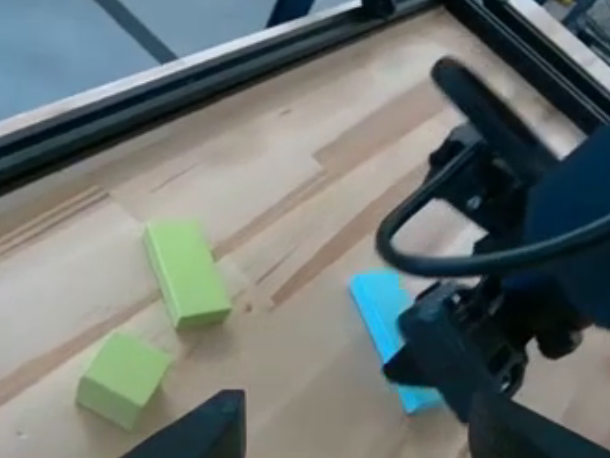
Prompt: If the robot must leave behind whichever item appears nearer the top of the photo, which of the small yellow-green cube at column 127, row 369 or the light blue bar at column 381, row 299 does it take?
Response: the small yellow-green cube

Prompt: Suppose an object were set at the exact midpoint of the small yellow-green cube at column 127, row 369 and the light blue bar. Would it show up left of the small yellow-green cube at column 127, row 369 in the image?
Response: no

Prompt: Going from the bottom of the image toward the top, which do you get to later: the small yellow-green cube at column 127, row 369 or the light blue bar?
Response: the light blue bar

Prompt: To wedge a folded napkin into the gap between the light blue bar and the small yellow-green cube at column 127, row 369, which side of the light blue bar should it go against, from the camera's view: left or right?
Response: left

